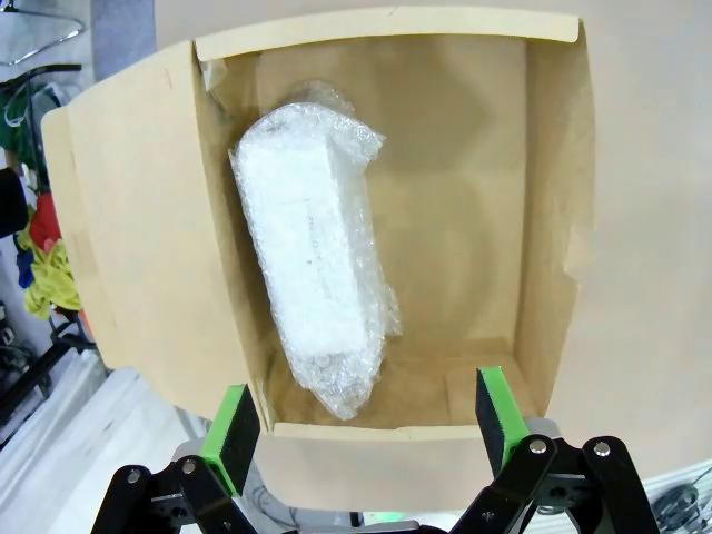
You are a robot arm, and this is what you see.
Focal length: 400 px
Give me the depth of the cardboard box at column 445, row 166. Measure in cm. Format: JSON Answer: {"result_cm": 25.6}
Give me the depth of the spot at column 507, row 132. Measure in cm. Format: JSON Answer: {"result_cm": 24.2}
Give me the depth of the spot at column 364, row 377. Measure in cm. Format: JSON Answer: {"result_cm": 23.5}
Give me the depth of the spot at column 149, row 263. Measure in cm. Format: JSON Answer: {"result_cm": 22.6}
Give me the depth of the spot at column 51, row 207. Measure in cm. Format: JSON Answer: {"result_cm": 104.0}
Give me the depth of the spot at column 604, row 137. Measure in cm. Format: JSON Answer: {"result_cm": 23.5}
